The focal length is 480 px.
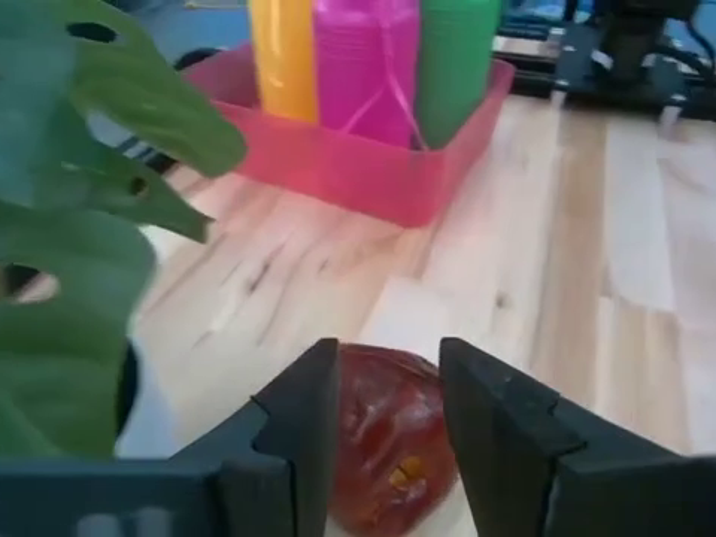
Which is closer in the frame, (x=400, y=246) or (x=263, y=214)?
(x=400, y=246)

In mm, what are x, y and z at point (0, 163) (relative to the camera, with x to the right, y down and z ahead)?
(-60, -18, 79)

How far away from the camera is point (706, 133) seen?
0.465 m

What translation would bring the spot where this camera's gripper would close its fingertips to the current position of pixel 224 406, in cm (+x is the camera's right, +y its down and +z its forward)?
(-7.9, 5.3, 14.3)

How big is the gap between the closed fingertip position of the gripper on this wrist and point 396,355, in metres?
0.095

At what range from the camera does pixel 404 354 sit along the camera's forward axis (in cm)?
20.6

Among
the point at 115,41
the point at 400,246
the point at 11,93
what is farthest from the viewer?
the point at 400,246

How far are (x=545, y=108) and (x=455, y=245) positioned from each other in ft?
0.835

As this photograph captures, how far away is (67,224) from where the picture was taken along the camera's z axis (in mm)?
91

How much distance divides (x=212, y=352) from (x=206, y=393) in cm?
2.8

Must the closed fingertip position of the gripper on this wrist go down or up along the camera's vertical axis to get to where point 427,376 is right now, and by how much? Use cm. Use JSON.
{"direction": "down", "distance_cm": 2.3}

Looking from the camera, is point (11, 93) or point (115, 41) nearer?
point (11, 93)

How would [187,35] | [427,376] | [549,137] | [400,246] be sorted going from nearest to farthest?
[427,376], [400,246], [549,137], [187,35]

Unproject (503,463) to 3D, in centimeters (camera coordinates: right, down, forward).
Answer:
(2.2, 3.0, 7.3)

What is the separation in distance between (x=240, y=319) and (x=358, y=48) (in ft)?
0.618

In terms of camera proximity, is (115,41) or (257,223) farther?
(257,223)

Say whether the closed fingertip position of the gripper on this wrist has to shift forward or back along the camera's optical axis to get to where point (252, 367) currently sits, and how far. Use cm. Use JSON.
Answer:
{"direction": "forward", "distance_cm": 16.1}

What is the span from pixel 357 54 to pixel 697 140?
35.1cm

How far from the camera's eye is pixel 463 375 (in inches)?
3.48

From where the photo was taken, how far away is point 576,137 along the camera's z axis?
18.20 inches

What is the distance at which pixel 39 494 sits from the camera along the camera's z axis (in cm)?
3.4

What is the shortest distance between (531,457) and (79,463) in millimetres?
54

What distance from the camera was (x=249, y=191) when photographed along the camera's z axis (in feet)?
1.324

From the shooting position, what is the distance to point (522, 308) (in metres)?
0.302

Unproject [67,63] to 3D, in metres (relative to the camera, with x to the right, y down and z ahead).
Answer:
(-0.062, -0.044, 0.101)

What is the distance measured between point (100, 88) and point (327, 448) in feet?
0.336

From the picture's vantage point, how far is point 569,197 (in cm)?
39.0
